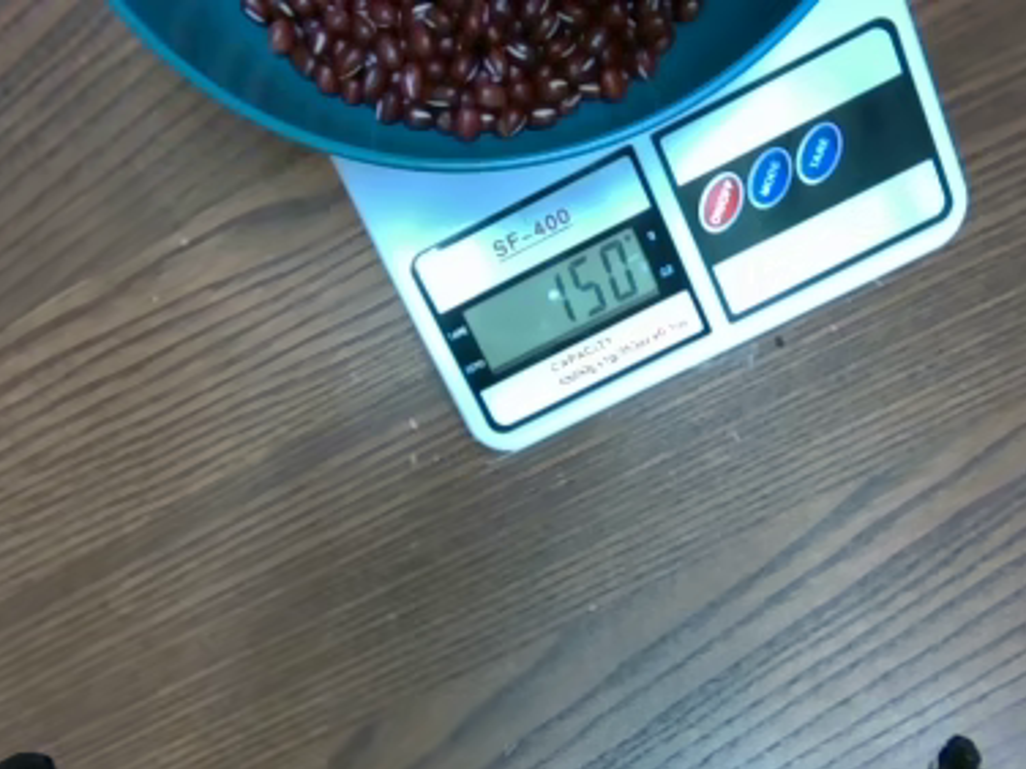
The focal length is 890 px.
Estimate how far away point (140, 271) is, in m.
0.270
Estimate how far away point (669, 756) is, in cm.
29.2
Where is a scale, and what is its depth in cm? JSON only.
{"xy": [596, 268], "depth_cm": 24.7}
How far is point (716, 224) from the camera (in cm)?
24.4
